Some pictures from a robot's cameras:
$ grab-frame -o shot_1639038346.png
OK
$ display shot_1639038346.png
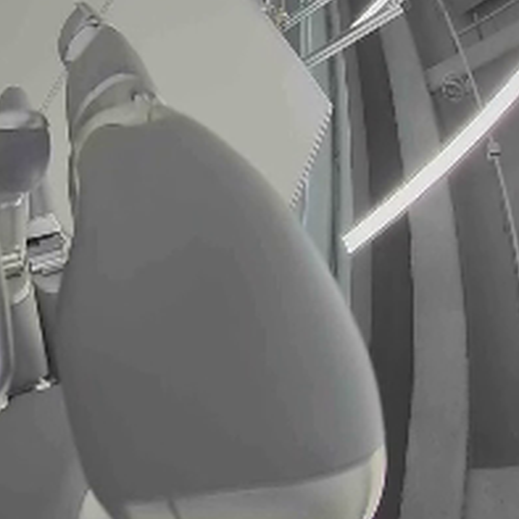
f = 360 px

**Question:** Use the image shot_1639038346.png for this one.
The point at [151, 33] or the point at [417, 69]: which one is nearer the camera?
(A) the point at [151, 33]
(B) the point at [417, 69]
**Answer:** A

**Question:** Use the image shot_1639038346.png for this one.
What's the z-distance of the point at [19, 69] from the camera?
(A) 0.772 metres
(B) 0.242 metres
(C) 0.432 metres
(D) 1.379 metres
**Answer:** A

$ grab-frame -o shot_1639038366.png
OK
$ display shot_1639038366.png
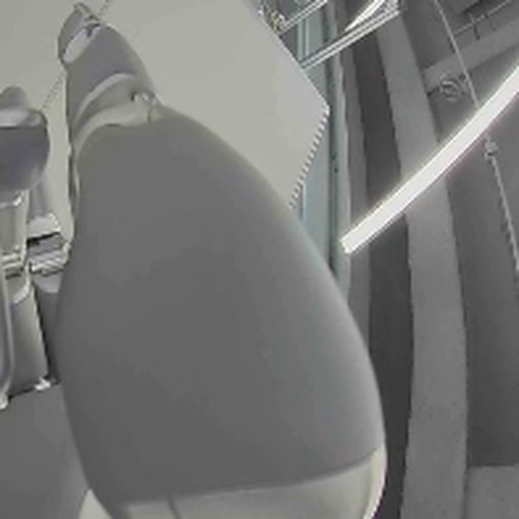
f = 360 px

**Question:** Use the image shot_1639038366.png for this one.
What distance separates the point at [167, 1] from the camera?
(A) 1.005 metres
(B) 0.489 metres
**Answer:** A

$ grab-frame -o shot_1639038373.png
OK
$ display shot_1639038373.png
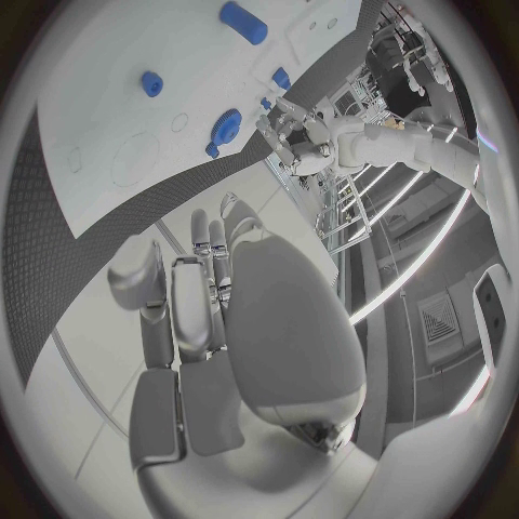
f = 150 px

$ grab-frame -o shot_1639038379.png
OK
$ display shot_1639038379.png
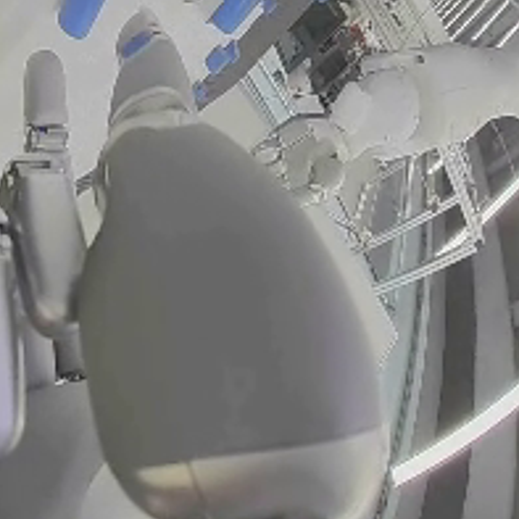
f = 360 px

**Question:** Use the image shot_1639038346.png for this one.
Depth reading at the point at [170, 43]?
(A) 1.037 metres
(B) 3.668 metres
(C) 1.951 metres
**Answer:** A

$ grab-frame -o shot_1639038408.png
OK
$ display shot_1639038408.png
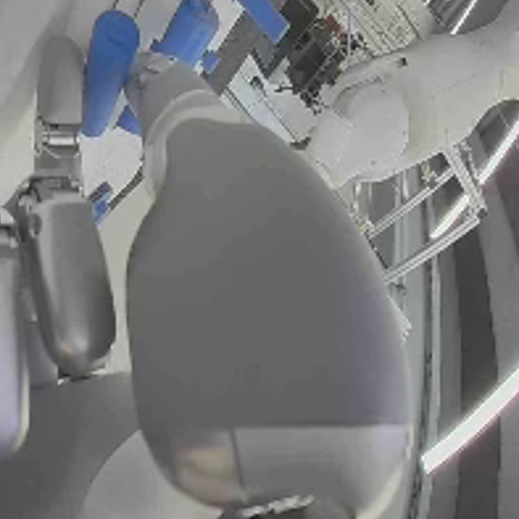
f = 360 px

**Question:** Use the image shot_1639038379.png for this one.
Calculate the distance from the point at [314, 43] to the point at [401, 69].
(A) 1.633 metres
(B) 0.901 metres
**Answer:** A

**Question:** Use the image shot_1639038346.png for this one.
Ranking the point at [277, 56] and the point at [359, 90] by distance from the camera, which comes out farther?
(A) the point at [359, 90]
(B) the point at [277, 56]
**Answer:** A

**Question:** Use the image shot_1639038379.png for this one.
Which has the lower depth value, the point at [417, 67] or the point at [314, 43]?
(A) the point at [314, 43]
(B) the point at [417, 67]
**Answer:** B

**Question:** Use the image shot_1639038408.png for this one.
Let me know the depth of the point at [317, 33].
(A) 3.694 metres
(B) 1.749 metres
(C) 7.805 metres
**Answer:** B

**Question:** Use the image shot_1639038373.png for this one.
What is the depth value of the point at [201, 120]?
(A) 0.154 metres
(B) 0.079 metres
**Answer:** A

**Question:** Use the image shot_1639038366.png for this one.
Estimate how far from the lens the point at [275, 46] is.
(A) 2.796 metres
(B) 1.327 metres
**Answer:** B

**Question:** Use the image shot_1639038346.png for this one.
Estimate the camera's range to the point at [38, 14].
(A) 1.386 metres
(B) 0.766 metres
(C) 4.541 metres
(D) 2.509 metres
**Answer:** B

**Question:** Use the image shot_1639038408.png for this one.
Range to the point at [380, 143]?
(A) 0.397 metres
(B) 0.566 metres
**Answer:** A

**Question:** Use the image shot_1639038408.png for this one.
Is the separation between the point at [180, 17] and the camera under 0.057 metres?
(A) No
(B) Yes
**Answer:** A

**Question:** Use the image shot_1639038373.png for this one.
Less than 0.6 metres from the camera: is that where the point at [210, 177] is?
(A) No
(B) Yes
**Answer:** B

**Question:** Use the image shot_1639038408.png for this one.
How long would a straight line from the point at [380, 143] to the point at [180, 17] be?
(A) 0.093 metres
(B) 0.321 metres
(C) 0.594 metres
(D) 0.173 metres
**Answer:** B

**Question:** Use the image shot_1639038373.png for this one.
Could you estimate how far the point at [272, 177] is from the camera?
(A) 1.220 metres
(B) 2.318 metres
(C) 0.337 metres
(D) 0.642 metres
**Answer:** A

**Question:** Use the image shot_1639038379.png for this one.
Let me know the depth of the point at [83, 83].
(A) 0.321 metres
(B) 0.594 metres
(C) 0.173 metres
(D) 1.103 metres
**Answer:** C

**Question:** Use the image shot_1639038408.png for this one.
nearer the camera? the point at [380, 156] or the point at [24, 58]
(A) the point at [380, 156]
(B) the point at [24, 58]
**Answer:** B

